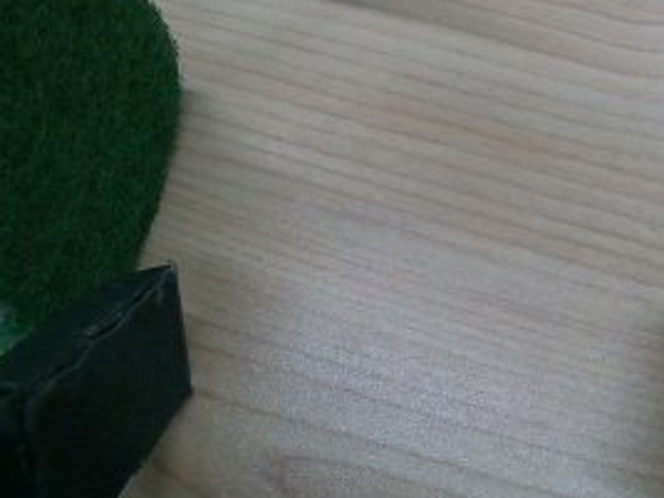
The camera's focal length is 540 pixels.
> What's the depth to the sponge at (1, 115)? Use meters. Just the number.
0.068
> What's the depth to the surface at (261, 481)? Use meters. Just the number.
0.090
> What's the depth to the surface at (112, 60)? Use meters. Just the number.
0.092
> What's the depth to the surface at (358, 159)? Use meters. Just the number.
0.118
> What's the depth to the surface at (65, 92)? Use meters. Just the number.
0.080
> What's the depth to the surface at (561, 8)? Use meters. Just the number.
0.132
